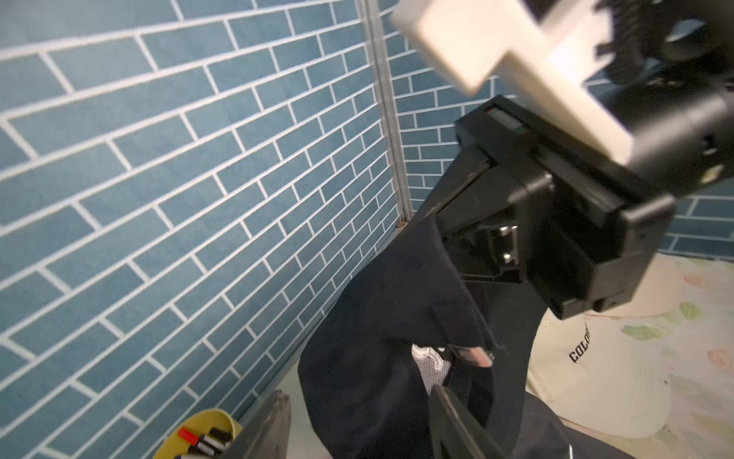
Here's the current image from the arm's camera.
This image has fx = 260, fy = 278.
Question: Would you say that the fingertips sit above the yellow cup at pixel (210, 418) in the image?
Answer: yes

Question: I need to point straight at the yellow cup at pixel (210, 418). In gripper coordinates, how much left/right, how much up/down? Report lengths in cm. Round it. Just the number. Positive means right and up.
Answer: [-21, -27]

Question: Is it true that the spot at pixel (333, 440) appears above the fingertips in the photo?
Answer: no

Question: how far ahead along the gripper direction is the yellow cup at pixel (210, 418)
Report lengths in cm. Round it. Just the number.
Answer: 16

